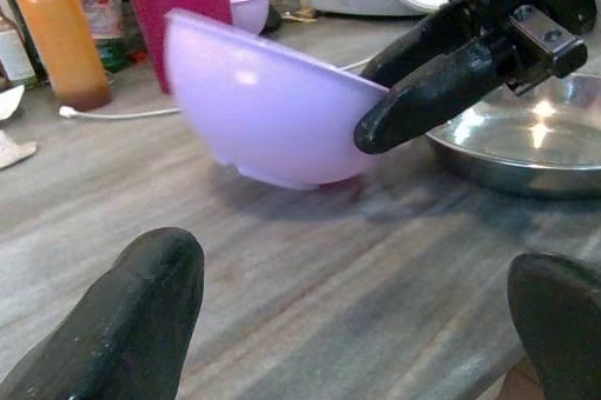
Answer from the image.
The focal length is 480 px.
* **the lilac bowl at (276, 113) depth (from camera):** 21.2 cm
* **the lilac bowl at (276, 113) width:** 9.3 cm
